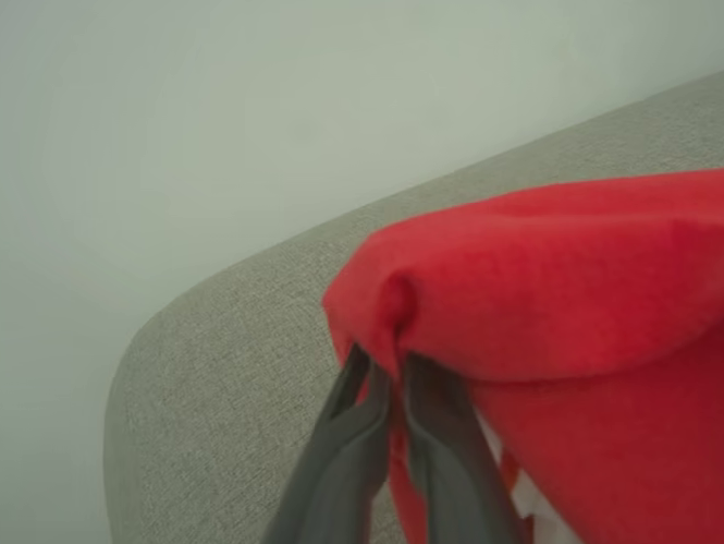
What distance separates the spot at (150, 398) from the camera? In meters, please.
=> 0.246 meters
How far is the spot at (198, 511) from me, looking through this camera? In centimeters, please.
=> 18.6 centimeters
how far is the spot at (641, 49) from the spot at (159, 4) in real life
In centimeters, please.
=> 37.8 centimeters
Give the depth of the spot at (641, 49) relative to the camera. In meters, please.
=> 0.446 meters
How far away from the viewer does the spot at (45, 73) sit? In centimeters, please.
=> 31.5 centimeters
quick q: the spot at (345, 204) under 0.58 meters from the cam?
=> yes
